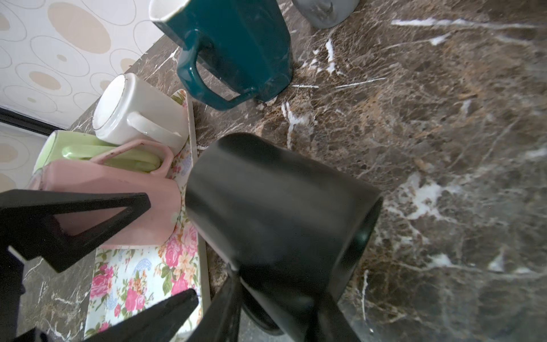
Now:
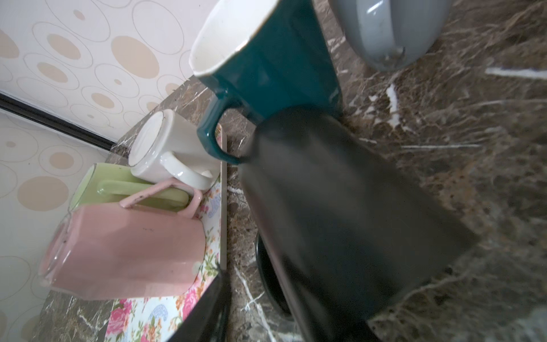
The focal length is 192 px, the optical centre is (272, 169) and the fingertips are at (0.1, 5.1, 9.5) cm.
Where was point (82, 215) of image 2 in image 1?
[55, 167]
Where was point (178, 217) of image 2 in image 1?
[151, 176]
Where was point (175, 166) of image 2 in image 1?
[143, 124]
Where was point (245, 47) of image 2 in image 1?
out of view
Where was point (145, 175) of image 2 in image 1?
[112, 138]
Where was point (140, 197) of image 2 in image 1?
[111, 153]
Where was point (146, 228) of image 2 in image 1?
[121, 180]
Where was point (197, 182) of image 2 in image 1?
[167, 139]
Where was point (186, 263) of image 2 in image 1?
[164, 212]
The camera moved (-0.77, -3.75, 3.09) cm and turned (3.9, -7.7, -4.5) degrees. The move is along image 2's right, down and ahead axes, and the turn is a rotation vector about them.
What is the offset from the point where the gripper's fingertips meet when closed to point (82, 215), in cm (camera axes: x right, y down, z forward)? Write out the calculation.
Match in image 1: (55, 167)
Lens distortion: small
With the camera's turn undone = (55, 167) rotated by (-3.9, 7.7, 4.5) degrees = (107, 166)
Parallax in y = 166 - 215 = -49 px
Pixels from centre = 166 - 169 = -3 px
Depth = (focal length × move down - pixels from centre × move ahead) / parallax = (192 × (-3.75) - (-3) × 3.09) / (-49) = (-720 - (-9.27)) / (-49) = -710.73 / (-49) = 14.5 cm
Right of the camera ≈ -14.4 cm
Down from the camera ≈ 3.3 cm
From the fingertips = (right, down, depth) - fingertips = (-14.4, 3.3, 14.5) - (0.1, 5.1, 9.5) = (-14.5, -1.8, 5.0) cm
Between the fingers? no
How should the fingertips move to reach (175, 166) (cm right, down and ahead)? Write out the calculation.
Match in image 1: (143, 124)
Lens distortion: small, but non-square pixels can throw off triangulation
Depth ≈ 19.5 cm
Right of the camera = (x - centre x) × depth / focal length = (175 - 272) × 19.5 / 192 = -9.9 cm
Down from the camera = (y - centre y) × depth / focal length = (166 - 169) × 19.5 / 192 = -0.3 cm
From the fingertips = (right, down, depth) - fingertips = (-9.9, -0.3, 19.5) - (0.1, 5.1, 9.5) = (-10.0, -5.4, 10.0) cm
Between the fingers? no
